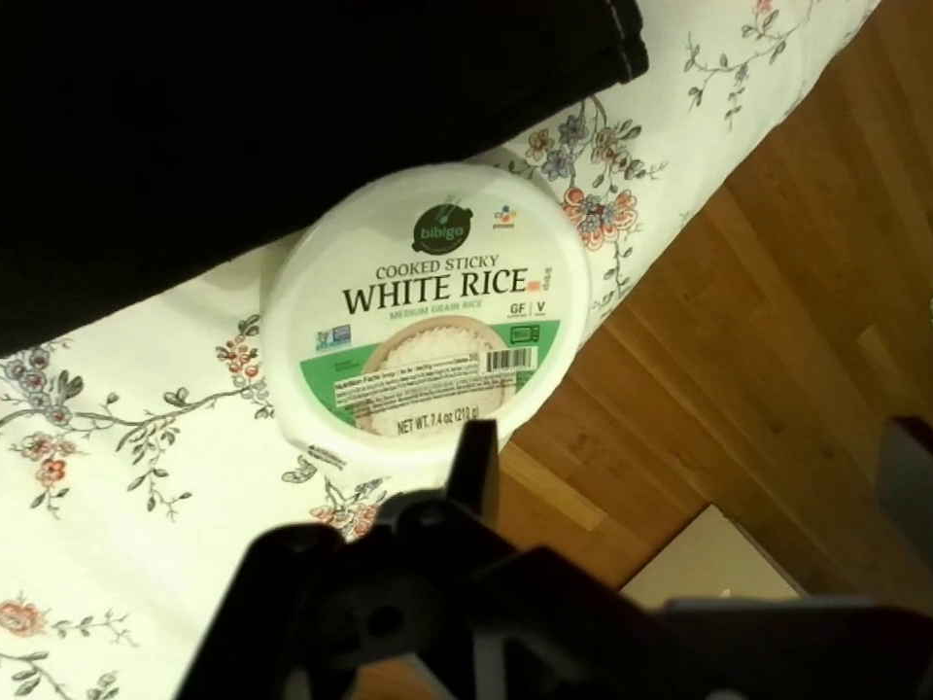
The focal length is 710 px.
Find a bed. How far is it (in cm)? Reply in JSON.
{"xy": [98, 507], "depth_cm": 28.4}
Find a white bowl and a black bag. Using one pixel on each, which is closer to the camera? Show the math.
White bowl: at (430, 311), depth: about 28.6 cm
Black bag: at (175, 146), depth: about 21.3 cm
Depths: 21.3 < 28.6
Answer: black bag
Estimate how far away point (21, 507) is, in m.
0.272
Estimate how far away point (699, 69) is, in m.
0.312
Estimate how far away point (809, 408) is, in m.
1.692
